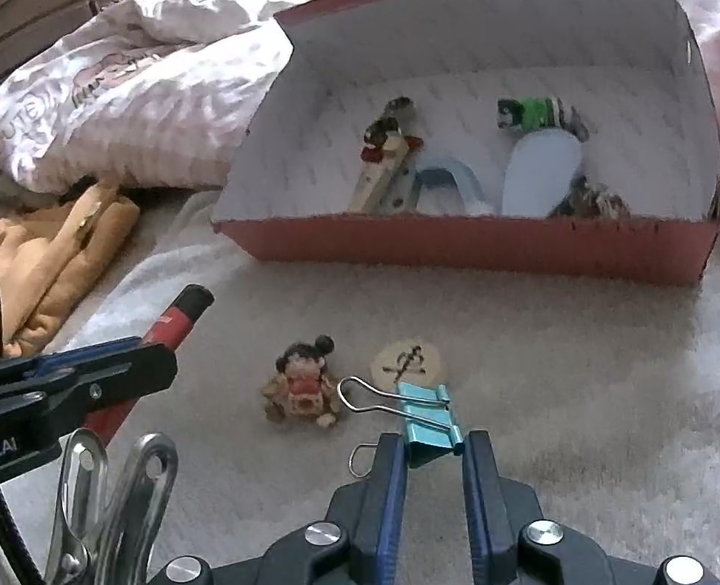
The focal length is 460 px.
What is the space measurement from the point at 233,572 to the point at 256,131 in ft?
0.958

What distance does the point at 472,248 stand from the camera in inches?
8.36

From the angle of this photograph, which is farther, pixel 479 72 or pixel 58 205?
pixel 58 205

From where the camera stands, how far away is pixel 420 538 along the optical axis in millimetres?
137

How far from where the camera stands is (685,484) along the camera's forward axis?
11.3 cm

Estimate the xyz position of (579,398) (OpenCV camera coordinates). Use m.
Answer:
(0.083, 0.040, 0.155)

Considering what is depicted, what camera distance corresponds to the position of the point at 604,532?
0.375 feet

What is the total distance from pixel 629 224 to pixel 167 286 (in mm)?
315

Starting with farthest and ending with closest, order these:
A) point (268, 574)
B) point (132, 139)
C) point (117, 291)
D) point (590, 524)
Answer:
point (132, 139)
point (117, 291)
point (590, 524)
point (268, 574)

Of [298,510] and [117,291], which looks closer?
[298,510]

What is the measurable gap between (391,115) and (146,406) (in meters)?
0.237

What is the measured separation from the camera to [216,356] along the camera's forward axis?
249 millimetres

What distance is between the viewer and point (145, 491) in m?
0.079

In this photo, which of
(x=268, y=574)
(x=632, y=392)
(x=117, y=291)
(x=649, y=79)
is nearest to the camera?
(x=268, y=574)

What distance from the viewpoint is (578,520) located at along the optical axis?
121 mm

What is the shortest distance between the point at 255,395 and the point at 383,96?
9.46 inches

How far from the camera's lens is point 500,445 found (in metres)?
0.153

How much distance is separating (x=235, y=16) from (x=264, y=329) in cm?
67.6

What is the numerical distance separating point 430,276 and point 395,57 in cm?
18.7

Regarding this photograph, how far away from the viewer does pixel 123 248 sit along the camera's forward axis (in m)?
0.461

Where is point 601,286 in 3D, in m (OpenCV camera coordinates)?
(0.113, -0.005, 0.193)

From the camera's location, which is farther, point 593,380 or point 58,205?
point 58,205

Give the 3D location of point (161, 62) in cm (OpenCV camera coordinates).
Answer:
(-32.7, -36.3, 60.8)
